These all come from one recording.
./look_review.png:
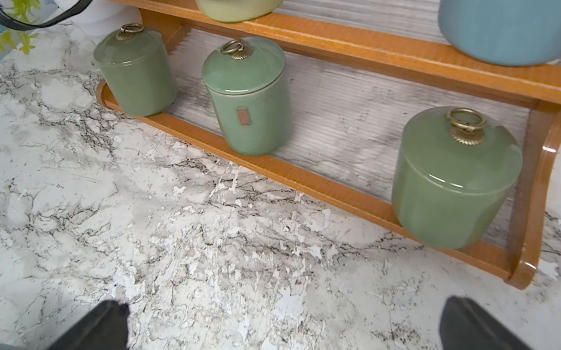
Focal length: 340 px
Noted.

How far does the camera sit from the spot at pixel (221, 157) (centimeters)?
39cm
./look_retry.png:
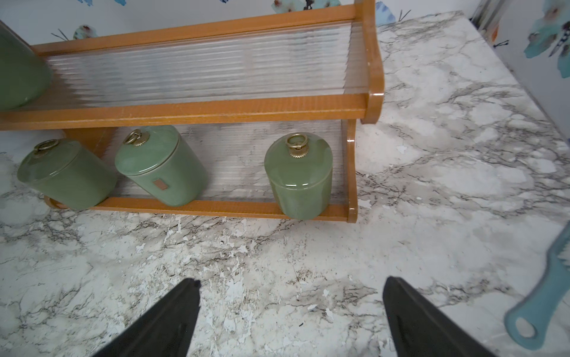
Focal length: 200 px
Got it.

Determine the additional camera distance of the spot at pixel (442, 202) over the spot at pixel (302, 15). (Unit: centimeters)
5cm
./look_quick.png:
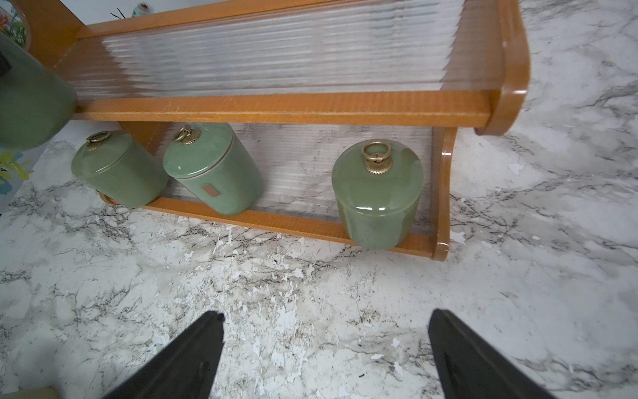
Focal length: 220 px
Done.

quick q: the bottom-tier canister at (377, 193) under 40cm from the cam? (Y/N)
Y
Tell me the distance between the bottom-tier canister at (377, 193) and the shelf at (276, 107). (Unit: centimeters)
10cm
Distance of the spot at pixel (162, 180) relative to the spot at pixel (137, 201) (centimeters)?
4cm
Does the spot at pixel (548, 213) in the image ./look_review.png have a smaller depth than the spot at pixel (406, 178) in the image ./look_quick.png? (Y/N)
N
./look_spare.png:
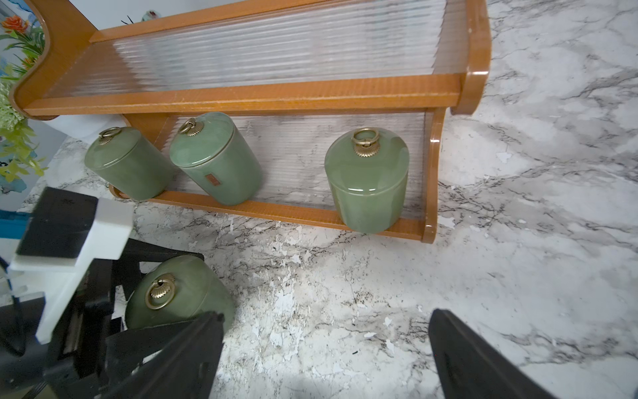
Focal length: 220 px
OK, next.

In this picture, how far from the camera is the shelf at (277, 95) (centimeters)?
17cm
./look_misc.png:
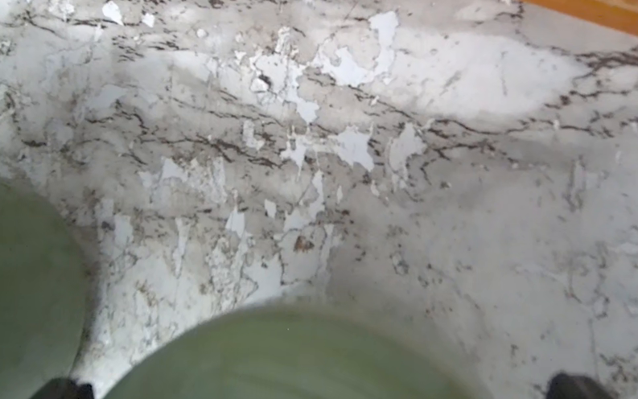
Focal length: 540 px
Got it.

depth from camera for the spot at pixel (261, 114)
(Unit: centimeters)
16cm
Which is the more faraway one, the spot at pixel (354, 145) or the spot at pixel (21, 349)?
The spot at pixel (354, 145)
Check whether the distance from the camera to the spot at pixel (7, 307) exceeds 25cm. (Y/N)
N
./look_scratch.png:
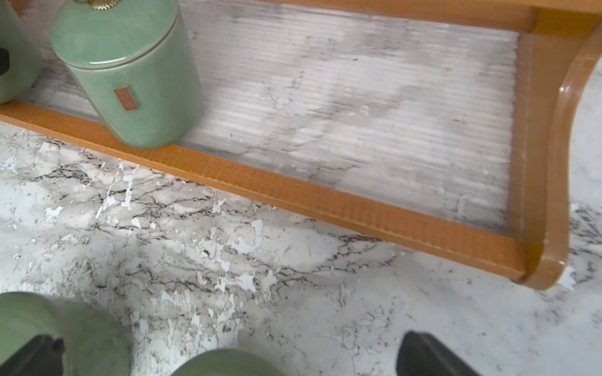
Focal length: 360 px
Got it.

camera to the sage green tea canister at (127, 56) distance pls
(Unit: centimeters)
17cm
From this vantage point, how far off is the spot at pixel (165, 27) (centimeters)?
19cm
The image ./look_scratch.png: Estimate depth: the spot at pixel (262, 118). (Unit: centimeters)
28cm
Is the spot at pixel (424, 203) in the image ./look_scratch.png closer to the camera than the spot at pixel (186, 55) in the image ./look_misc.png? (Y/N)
N
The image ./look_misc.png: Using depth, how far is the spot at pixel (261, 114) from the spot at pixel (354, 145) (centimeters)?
3cm
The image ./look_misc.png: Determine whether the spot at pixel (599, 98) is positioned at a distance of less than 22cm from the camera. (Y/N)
Y
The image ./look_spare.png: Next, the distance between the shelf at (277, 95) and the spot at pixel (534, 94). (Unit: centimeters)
35cm
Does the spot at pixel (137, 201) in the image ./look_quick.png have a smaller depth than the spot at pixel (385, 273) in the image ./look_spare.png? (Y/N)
N
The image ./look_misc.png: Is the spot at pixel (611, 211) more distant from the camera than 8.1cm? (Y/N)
Y
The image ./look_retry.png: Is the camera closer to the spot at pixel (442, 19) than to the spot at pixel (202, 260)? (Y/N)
N
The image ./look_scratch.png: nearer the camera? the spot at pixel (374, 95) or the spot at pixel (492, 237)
The spot at pixel (492, 237)
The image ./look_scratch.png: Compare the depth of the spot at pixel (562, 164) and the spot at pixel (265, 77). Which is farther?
The spot at pixel (265, 77)
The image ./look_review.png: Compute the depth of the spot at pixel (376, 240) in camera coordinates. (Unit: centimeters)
31cm
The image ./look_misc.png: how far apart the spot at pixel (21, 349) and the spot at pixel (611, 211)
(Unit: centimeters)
15cm
